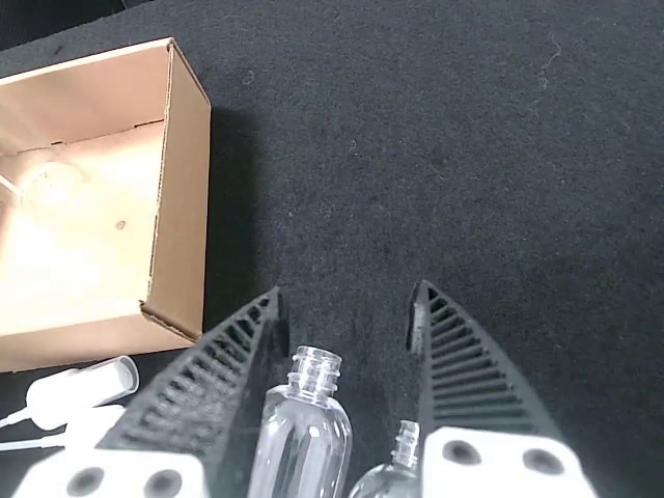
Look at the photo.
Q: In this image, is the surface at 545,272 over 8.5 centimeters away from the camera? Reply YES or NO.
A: YES
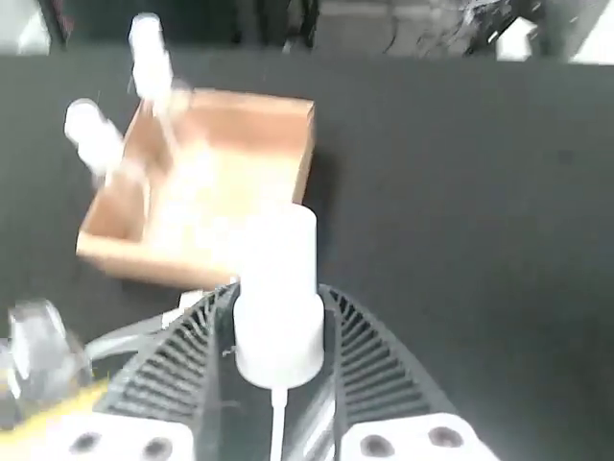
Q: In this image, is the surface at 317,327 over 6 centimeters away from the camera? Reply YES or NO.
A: YES
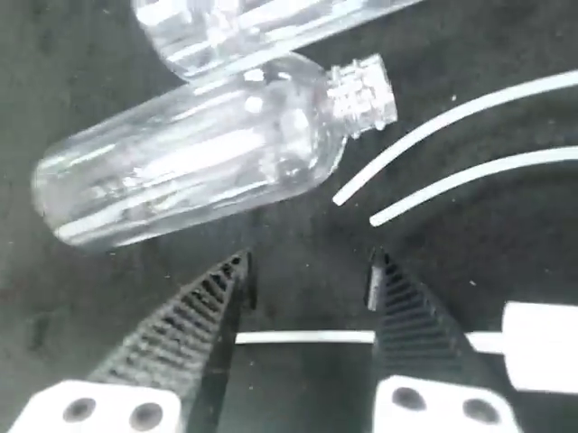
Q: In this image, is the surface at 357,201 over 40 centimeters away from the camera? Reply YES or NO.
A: NO
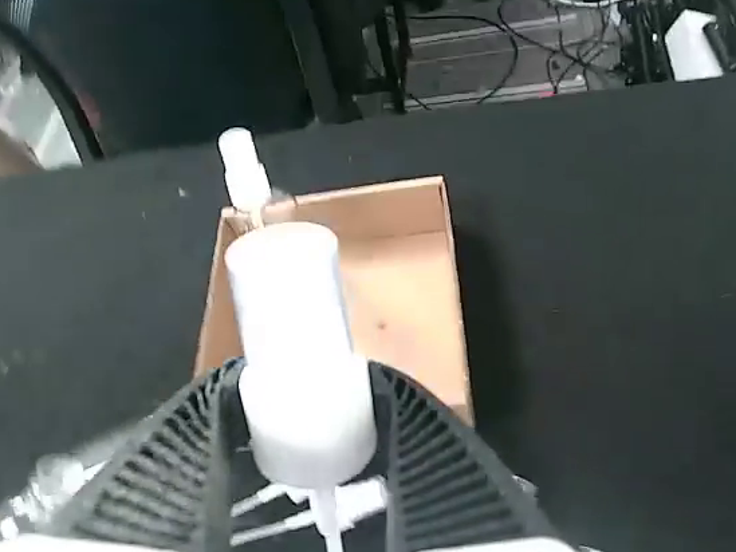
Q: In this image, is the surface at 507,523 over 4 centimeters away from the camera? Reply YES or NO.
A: YES
